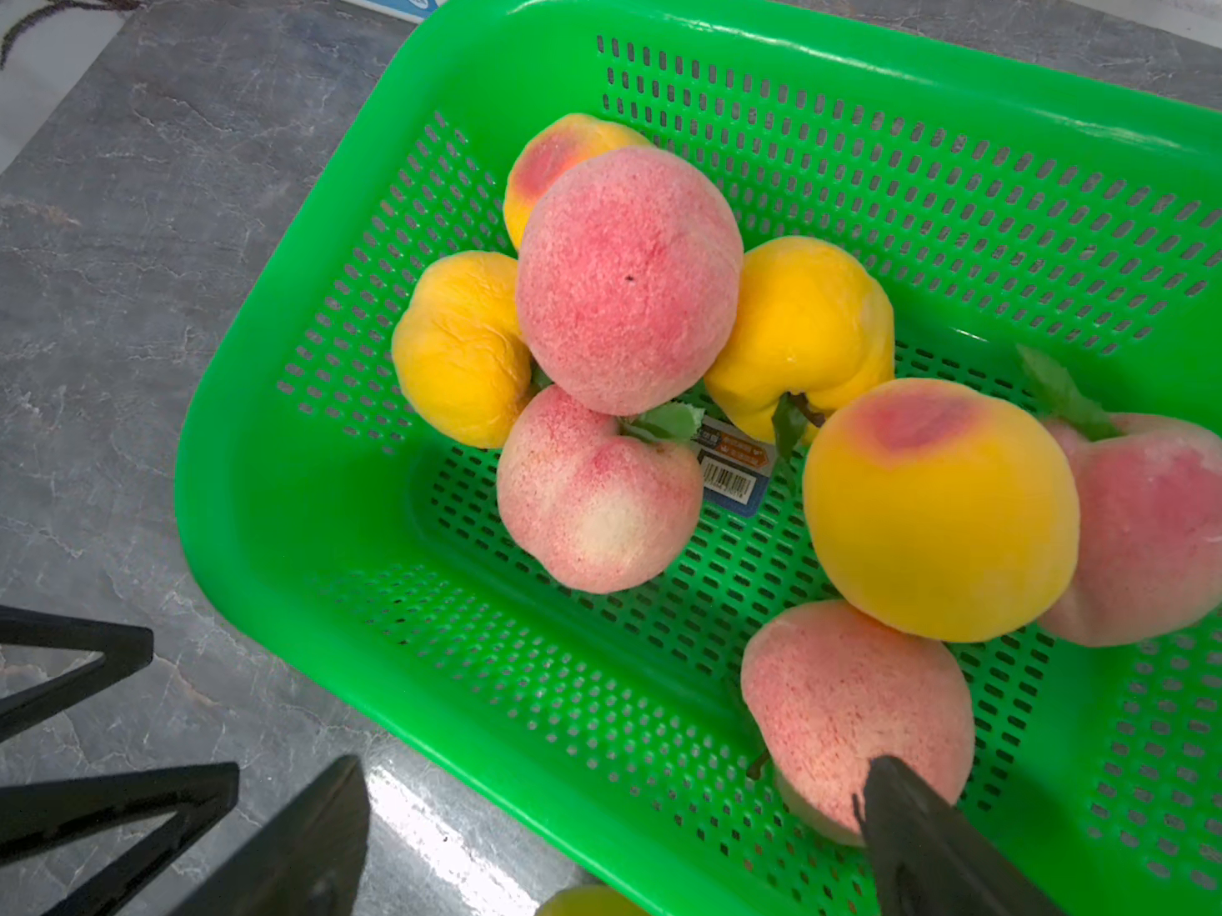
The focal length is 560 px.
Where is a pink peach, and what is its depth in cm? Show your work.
Pixel: (852, 710)
Opposite edges: (767, 749), (963, 675)
Apparent size = √((963 − 767)² + (749 − 675)²) = 210 px
Real size ≈ 6.6 cm
Distance = focal length × real size / apparent size = 560 × 6.6 / 210 = 17.6 cm
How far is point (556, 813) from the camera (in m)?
0.156
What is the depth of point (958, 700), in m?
0.177
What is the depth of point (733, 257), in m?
0.179
